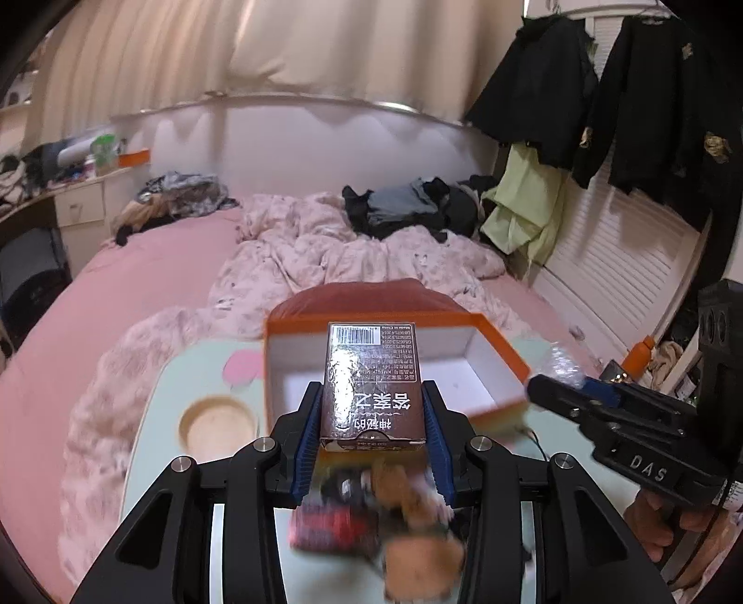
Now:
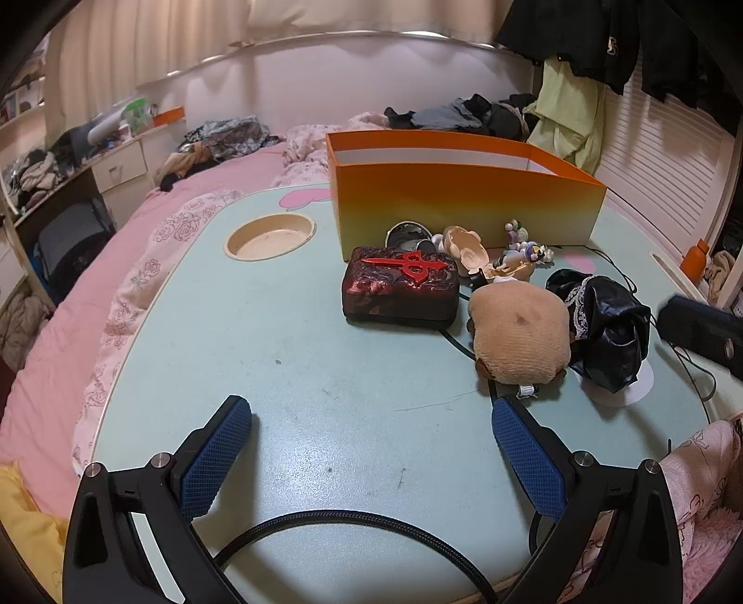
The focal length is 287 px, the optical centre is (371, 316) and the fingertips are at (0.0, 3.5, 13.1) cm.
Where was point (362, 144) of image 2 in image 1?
[296, 329]
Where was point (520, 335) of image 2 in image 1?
[416, 586]
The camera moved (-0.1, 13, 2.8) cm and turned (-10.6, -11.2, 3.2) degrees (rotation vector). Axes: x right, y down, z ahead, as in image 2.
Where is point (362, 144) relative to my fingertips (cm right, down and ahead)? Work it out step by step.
In image 1: (296, 329)
Lens distortion: too large to triangulate
Depth ~ 23.8 cm
Right of the camera ~ -0.9 cm
Down from the camera ~ -16.4 cm
Offset = (right, down, depth) - fingertips = (-0.9, -16.4, 23.8) - (0.0, 3.5, 13.1) = (-0.9, -19.9, 10.7) cm
Between the fingers? no
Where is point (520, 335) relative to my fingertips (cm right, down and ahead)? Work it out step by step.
In image 1: (416, 586)
Lens distortion: too large to triangulate
Depth ~ 10.6 cm
Right of the camera ~ 6.1 cm
Down from the camera ~ 0.8 cm
Offset = (right, down, depth) - fingertips = (6.1, 0.8, 10.6) - (0.0, 3.5, 13.1) = (6.1, -2.7, -2.5) cm
Between the fingers? no
